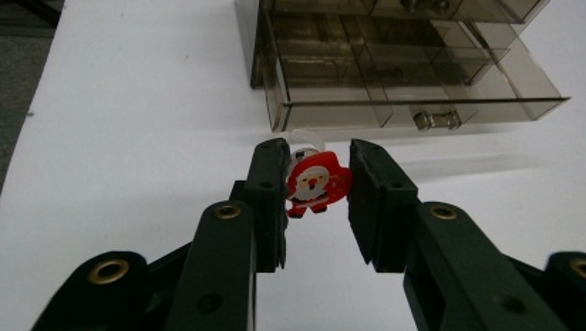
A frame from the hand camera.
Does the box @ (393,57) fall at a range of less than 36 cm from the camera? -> Yes.
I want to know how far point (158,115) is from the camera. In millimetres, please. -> 228
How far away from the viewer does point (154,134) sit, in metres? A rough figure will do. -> 0.22
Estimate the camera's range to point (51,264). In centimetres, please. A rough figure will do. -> 16
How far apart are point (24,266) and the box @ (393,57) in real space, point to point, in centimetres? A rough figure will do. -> 28
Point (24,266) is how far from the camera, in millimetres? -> 162
